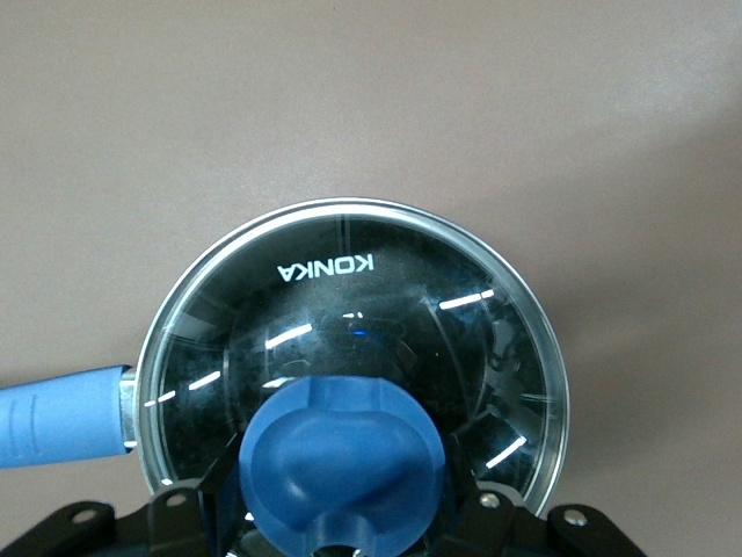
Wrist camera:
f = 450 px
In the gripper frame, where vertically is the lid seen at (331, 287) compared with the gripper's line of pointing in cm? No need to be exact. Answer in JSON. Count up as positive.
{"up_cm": 6}
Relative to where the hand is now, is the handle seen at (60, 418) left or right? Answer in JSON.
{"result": "left"}
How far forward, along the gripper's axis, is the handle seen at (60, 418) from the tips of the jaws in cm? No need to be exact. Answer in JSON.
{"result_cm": 4}
